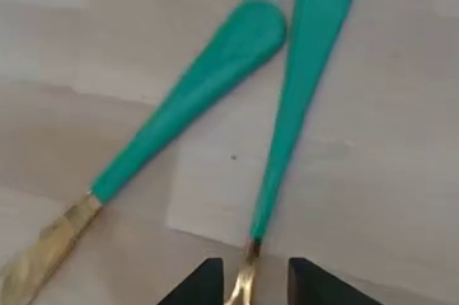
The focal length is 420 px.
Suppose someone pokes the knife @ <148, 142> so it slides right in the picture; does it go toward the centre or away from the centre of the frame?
toward the centre
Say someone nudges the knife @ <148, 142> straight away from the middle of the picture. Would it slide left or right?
left
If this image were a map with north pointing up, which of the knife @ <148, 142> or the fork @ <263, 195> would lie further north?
the knife
